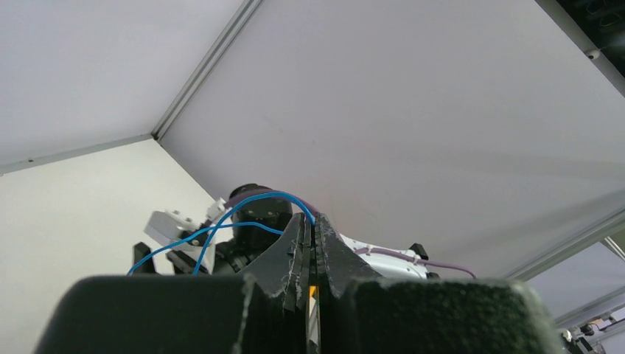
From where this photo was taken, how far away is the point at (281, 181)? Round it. About 92 cm.
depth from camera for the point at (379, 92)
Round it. It's 79 cm away.
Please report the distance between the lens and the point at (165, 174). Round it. 89 cm.
